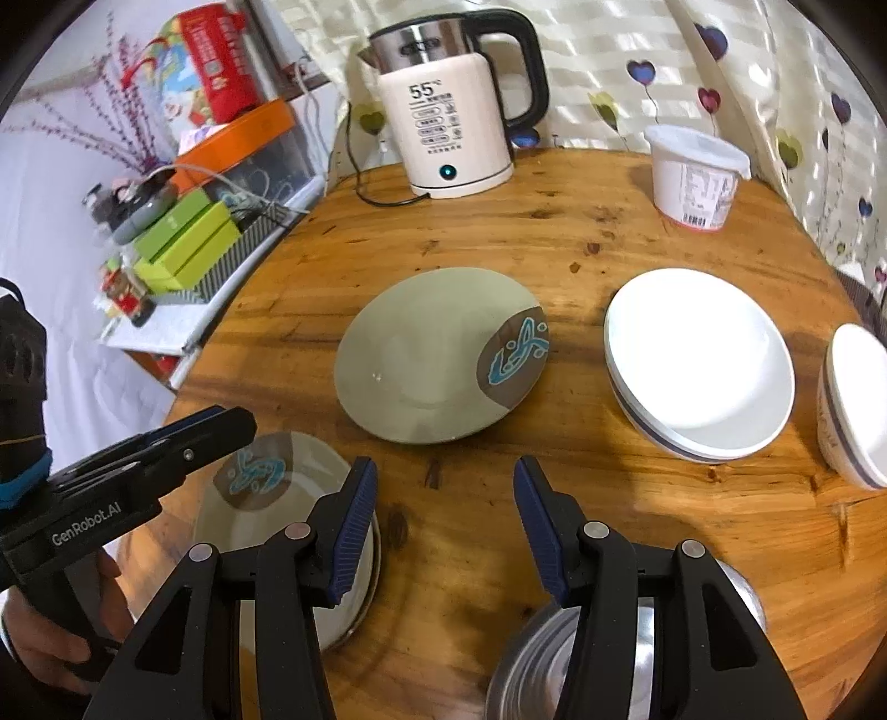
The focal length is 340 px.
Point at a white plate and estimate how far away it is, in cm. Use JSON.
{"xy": [438, 358], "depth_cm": 23.3}
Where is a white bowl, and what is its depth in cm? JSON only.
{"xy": [697, 358], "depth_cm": 15.6}
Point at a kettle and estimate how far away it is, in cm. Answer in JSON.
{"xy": [438, 88], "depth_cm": 26.5}
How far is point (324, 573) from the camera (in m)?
0.066
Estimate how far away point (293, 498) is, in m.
0.195
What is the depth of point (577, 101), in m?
0.355
